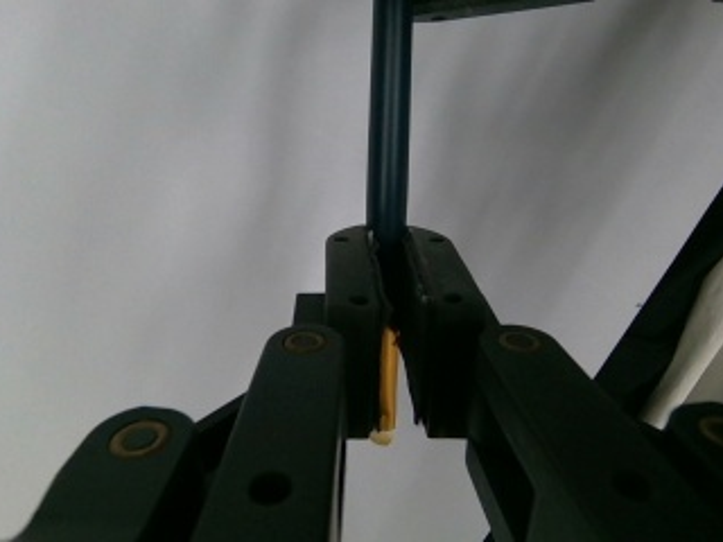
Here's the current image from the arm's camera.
Distance from pixel (532, 339) to pixel (50, 150), in inches? Return JSON. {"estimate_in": 5.4}
If you measured from the camera, would pixel (475, 371) or pixel (141, 233) be closer? Return JSON. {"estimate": "pixel (475, 371)"}
What's the camera depth reading for pixel (554, 306), in inches? Return JSON. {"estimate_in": 6.9}
What's the range from the camera to pixel (50, 150), in inches? Return JSON. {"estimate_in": 5.4}
Distance from camera to pixel (532, 339): does it exceed 7 inches? Return JSON. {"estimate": false}
